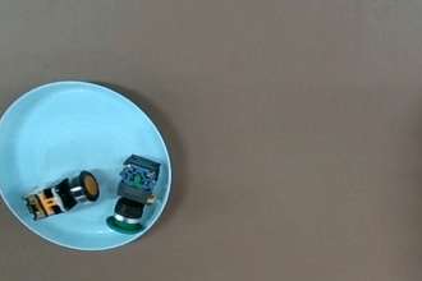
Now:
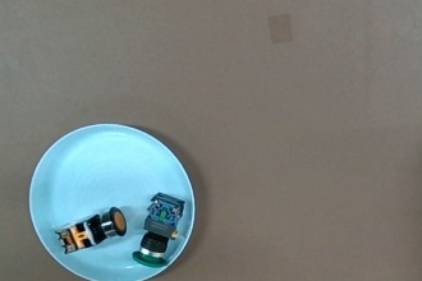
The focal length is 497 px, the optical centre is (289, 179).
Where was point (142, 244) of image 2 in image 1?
[116, 210]
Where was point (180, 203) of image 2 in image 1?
[156, 167]
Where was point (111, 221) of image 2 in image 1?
[82, 186]
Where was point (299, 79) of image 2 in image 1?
[283, 32]
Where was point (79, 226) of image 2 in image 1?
[48, 192]
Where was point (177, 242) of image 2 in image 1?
[153, 206]
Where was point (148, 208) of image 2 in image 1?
[121, 173]
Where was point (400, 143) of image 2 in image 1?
[392, 103]
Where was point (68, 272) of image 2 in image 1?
[39, 238]
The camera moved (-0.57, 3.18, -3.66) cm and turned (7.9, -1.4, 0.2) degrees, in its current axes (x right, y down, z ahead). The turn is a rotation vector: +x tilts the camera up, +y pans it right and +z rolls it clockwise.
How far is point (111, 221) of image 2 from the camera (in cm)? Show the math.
Same point in image 1: (82, 186)
Lens distortion: small
Without the rotation = (82, 186) rotated by (-7.9, 1.4, -0.2) degrees = (94, 255)
Disparity in y = 255 - 221 = 34 px
Pixels from centre = 255 - 179 = 76 px
Depth = (focal length · move down - pixels from centre · move ahead) / disparity = (497 · 3.18 - 76 · (-3.66)) / 34 = (1580.46 - (-278.16)) / 34 = 1858.62 / 34 = 54.7 cm
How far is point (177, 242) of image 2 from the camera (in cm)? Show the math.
Same point in image 1: (153, 206)
Lens distortion: small
Without the rotation = (153, 206) rotated by (-7.9, 1.4, -0.2) degrees = (164, 276)
Disparity in y = 276 - 242 = 34 px
Pixels from centre = 276 - 179 = 97 px
Depth = (focal length · move down - pixels from centre · move ahead) / disparity = (497 · 3.18 - 97 · (-3.66)) / 34 = (1580.46 - (-355.02)) / 34 = 1935.48 / 34 = 56.9 cm
